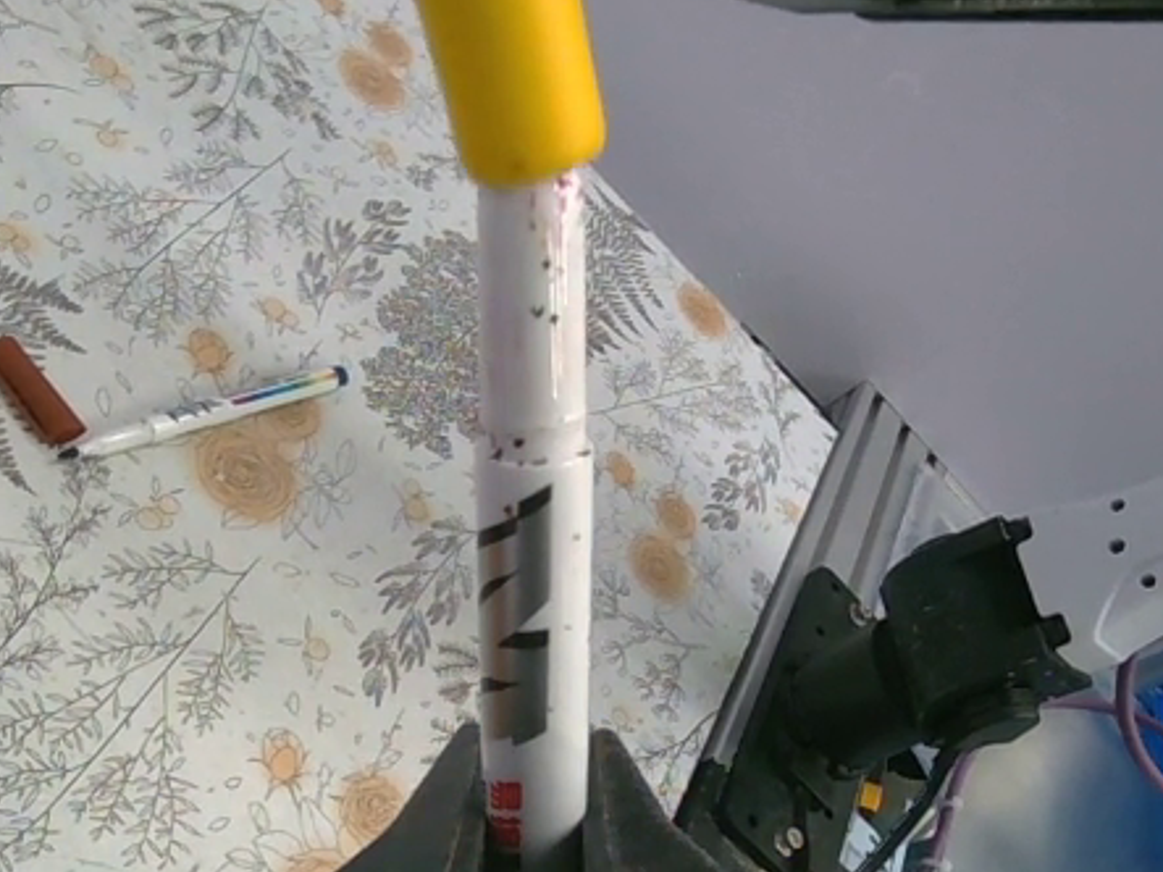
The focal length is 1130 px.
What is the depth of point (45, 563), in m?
0.375
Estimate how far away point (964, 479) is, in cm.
82.3
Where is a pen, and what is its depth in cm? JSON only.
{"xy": [200, 416], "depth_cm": 42.6}
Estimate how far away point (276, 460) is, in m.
0.452
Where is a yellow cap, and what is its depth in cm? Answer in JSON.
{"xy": [507, 101], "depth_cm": 8.1}
